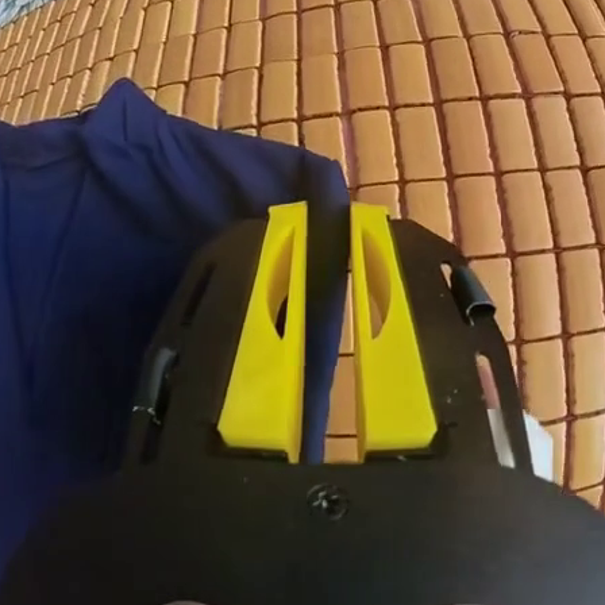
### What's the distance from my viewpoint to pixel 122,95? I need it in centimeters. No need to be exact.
17 cm

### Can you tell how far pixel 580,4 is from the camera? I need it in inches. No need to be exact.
5 in

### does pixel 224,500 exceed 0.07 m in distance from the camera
No

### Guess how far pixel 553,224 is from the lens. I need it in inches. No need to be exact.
5 in

